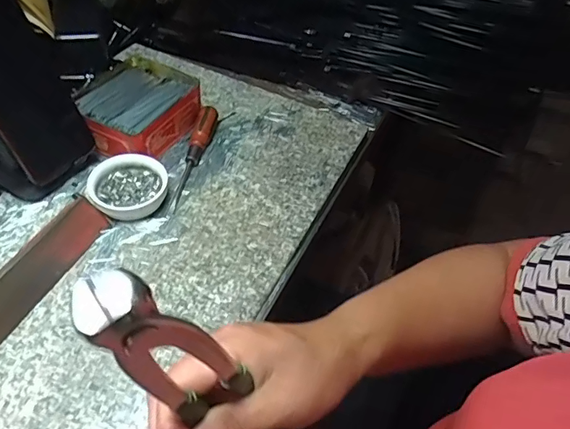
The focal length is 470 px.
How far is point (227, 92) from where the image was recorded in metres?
0.615

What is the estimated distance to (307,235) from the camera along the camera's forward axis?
466 millimetres

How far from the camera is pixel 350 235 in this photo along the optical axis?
97.8cm

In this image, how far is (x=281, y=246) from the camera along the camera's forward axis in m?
0.454

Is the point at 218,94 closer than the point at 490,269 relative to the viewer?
No

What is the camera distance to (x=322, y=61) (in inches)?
26.69

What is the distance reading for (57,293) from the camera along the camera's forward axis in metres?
0.400

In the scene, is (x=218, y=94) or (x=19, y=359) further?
(x=218, y=94)

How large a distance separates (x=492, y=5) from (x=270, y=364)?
55.7 cm

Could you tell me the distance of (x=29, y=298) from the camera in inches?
15.28

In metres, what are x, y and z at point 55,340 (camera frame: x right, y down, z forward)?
(-0.180, 0.099, 0.371)

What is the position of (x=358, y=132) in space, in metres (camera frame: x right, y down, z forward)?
(0.090, -0.099, 0.579)

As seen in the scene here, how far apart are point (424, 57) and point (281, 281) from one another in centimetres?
40.6

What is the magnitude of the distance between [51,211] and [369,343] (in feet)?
1.089

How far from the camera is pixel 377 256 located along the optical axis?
3.318 ft

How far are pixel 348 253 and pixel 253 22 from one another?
0.502 meters

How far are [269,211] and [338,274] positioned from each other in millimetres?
560

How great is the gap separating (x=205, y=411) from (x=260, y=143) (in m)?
0.357

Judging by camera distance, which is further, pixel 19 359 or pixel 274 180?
pixel 274 180

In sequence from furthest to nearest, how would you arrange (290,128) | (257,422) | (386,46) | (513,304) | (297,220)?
(386,46)
(290,128)
(297,220)
(513,304)
(257,422)

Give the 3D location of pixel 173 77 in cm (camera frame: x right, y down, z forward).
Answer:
(-13.2, -16.4, 56.6)

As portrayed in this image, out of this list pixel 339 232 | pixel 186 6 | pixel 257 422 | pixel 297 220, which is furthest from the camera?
pixel 339 232

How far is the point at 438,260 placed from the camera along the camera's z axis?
389 mm
